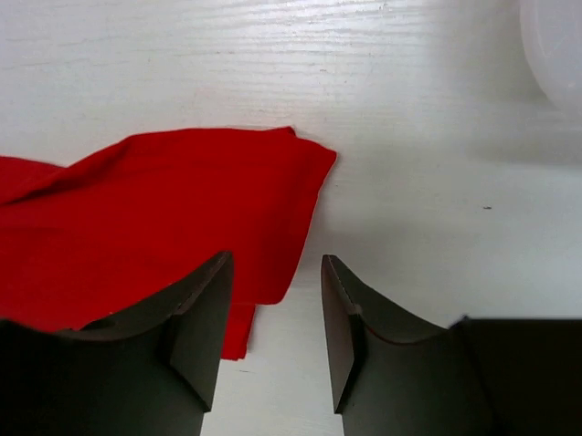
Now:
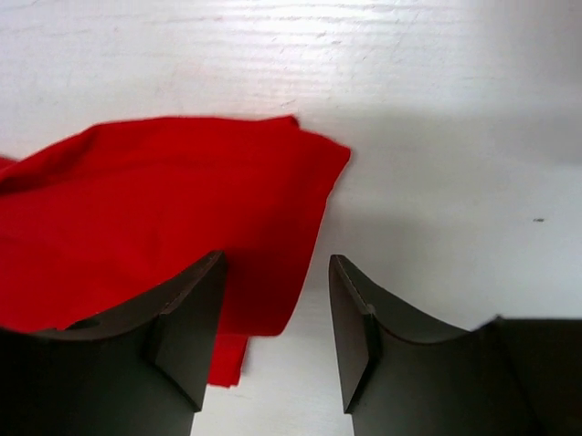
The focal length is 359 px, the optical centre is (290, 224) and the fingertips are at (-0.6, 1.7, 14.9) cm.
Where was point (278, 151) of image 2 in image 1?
[278, 154]
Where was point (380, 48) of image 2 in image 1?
[357, 75]
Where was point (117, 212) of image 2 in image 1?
[148, 207]
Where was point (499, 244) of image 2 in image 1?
[457, 230]
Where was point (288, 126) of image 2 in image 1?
[286, 134]
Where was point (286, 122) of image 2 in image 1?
[285, 131]
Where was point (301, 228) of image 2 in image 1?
[297, 217]
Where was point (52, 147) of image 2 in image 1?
[93, 155]
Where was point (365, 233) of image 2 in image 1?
[350, 222]
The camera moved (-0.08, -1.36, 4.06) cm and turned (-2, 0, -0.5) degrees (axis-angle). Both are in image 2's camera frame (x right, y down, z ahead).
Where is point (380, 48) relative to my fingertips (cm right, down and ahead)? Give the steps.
Match in image 1: (357, 75)
Lens distortion: small
Corrected for the turn = (357, 75) rotated by (2, 0, 0.5) degrees = (359, 61)
Disparity in x = 359 - 380 = -21 px
Pixels from centre = 359 - 290 = 69 px
Depth = (focal length * move right - pixels from centre * move ahead) / disparity = (359 * (-0.08) - 69 * 4.06) / (-21) = (-28.72 - 280.14) / (-21) = -308.86 / (-21) = 14.7 cm
Right of the camera = (x - centre x) * depth / focal length = (380 - 290) * 14.7 / 359 = 3.7 cm
Down from the camera = (y - centre y) * depth / focal length = (48 - 224) * 14.7 / 359 = -7.2 cm
From the fingertips = (right, down, depth) - fingertips = (3.7, -7.2, 14.7) - (-0.6, 1.7, 14.9) = (4.3, -8.9, -0.2) cm
If I closed now, would that point be between the fingertips? no
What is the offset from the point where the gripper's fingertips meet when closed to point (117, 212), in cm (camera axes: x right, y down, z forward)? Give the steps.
Match in image 1: (148, 207)
Lens distortion: small
Corrected for the turn = (148, 207) rotated by (2, 0, 0.5) degrees = (148, 193)
Disparity in x = 148 - 117 = 31 px
Pixels from centre = 148 - 290 = -142 px
Depth = (focal length * move right - pixels from centre * move ahead) / disparity = (359 * (-0.08) - (-142) * 4.06) / 31 = (-28.72 - (-576.52)) / 31 = 547.8 / 31 = 17.7 cm
Right of the camera = (x - centre x) * depth / focal length = (117 - 290) * 17.7 / 359 = -8.5 cm
Down from the camera = (y - centre y) * depth / focal length = (212 - 224) * 17.7 / 359 = -0.6 cm
From the fingertips = (right, down, depth) - fingertips = (-8.5, -0.6, 17.7) - (-0.6, 1.7, 14.9) = (-7.9, -2.3, 2.8) cm
If I closed now, would that point be between the fingertips? no
